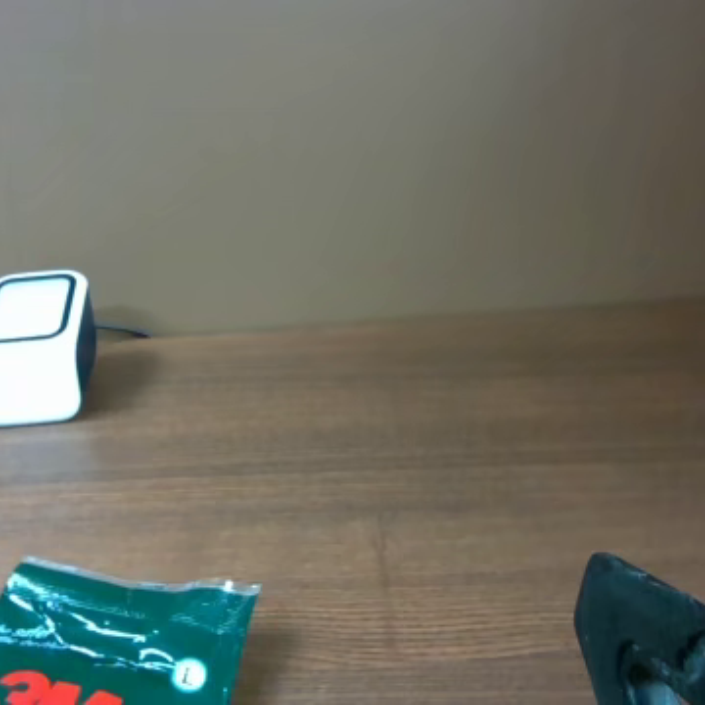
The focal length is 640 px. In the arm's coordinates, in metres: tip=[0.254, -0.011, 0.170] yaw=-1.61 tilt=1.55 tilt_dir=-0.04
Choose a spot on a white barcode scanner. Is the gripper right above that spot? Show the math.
White barcode scanner: pixel (28, 359)
Spot straight below the gripper: below the image
Gap right in the image ~ -0.200 m
Gap up in the image ~ 0.364 m
Image right, in the arm's axes = (cos(yaw), sin(yaw)) = (cos(-1.61), sin(-1.61)) = (-0.039, -0.999)
Image up, in the arm's axes = (-sin(yaw), cos(yaw)) = (0.999, -0.039)
Move = gap right * image right + gap up * image up = -0.200 * (-0.039, -0.999) + 0.364 * (0.999, -0.039) = (0.371, 0.186) m
New position = tip + move = (0.254, -0.011) + (0.371, 0.186) = (0.625, 0.175) m
Length of the move = sqrt(0.371**2 + 0.186**2) = 0.415 m
Lined up (within 0.02 m)? 0.415 >= 0.02, so no
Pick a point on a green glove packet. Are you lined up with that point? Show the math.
Green glove packet: pixel (89, 639)
Spot straight below the gripper: below the image
Gap right in the image ~ -0.096 m
Gap up in the image ~ 0.131 m
Image right, in the arm's axes = (cos(yaw), sin(yaw)) = (cos(-1.61), sin(-1.61)) = (-0.039, -0.999)
Image up, in the arm's axes = (-sin(yaw), cos(yaw)) = (0.999, -0.039)
Move = gap right * image right + gap up * image up = -0.096 * (-0.039, -0.999) + 0.131 * (0.999, -0.039) = (0.135, 0.091) m
New position = tip + move = (0.254, -0.011) + (0.135, 0.091) = (0.389, 0.080) m
Length of the move = sqrt(0.135**2 + 0.091**2) = 0.163 m
Lined up (within 0.02 m)? 0.163 >= 0.02, so no
